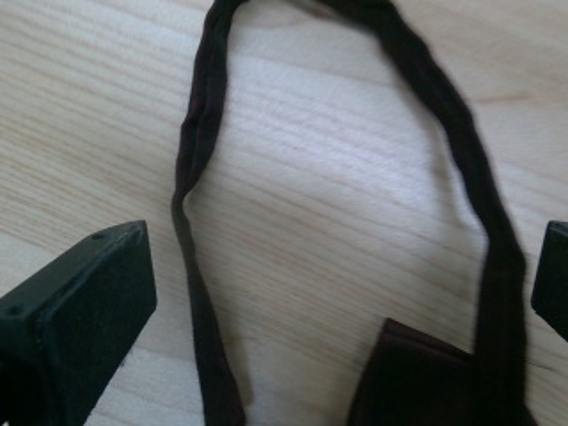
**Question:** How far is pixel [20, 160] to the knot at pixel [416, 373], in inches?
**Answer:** 5.0 inches.

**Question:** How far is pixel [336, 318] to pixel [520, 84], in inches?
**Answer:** 3.4 inches.

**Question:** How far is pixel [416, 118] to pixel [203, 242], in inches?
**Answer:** 2.8 inches.

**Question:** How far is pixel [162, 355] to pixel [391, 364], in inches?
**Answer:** 2.6 inches.

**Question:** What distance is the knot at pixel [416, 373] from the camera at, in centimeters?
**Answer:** 10.5 centimeters.

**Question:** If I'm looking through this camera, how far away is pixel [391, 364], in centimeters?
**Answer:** 10.5 centimeters.

